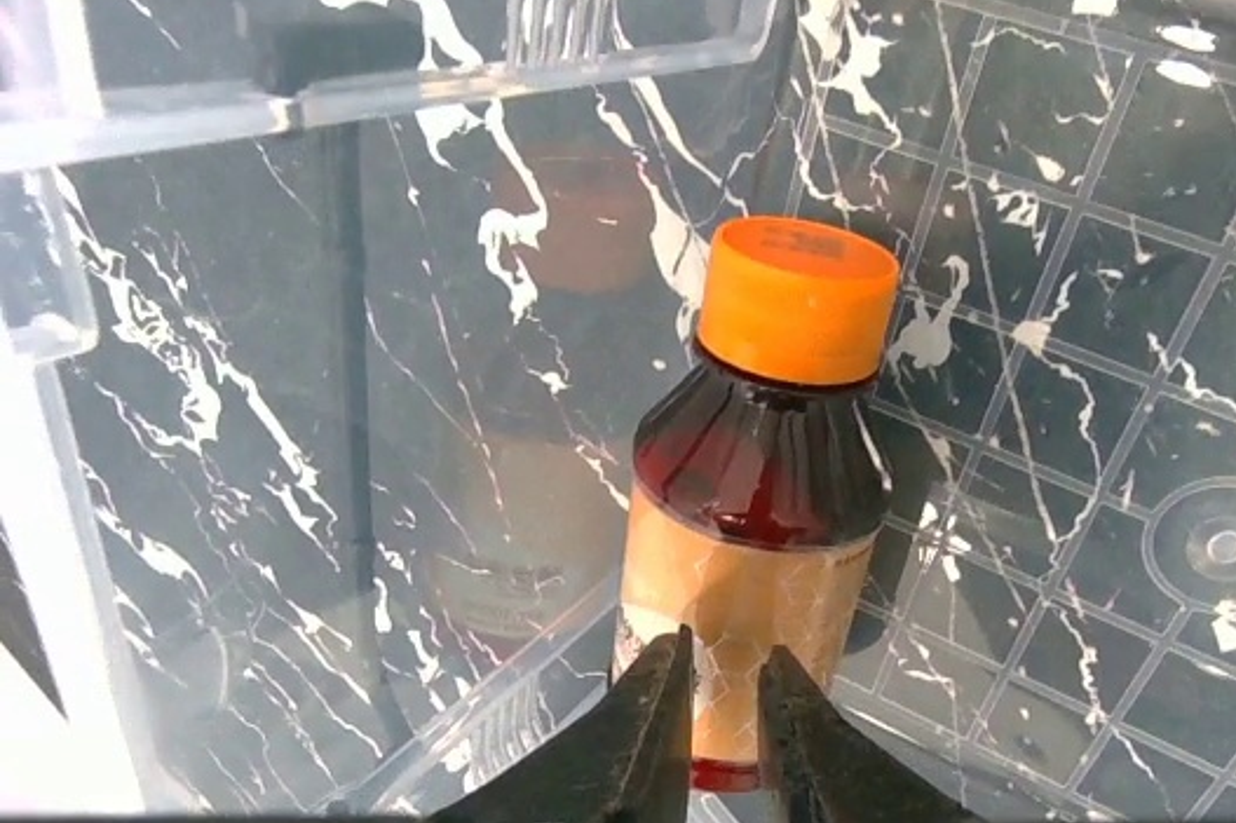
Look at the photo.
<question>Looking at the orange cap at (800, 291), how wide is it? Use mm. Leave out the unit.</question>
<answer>27</answer>
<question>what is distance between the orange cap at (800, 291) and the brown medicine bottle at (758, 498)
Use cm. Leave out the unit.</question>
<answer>3.1</answer>
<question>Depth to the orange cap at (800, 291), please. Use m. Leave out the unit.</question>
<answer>0.127</answer>
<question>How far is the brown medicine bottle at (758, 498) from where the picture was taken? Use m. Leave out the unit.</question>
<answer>0.140</answer>
